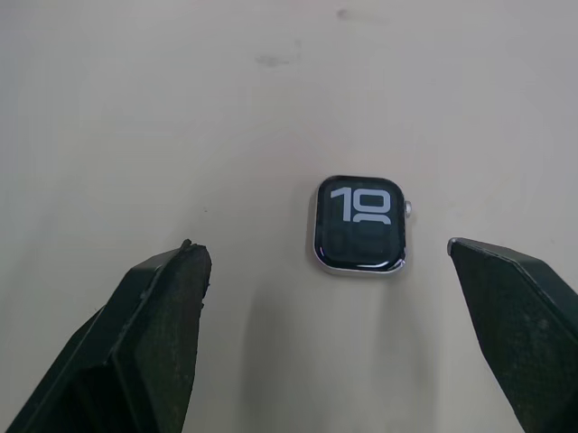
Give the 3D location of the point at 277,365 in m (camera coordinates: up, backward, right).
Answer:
(-0.049, -0.116, -0.004)

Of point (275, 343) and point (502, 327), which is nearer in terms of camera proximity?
point (502, 327)

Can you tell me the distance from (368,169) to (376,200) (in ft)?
0.074

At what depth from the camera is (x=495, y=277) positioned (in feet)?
0.259

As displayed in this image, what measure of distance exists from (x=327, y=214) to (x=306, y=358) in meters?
0.050

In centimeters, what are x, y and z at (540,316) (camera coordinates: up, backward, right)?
(-1.8, -6.5, 4.6)

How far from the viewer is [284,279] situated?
12.9 centimetres

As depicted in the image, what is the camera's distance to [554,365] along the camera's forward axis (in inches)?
2.44

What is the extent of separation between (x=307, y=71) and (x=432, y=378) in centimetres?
14.2

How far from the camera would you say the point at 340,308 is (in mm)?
125

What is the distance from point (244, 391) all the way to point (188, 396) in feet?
0.131

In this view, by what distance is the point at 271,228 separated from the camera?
0.138m

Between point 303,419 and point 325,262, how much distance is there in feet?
0.163

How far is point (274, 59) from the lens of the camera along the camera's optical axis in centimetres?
17.9

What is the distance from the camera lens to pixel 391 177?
148 mm

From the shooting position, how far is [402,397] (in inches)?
4.47

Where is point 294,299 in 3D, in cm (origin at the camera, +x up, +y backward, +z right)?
(-3.0, -12.6, 0.2)

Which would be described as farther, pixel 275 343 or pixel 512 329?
pixel 275 343

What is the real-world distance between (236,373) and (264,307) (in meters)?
0.023

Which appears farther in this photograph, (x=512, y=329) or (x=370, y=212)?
(x=370, y=212)

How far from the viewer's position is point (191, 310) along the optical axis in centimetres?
8.5
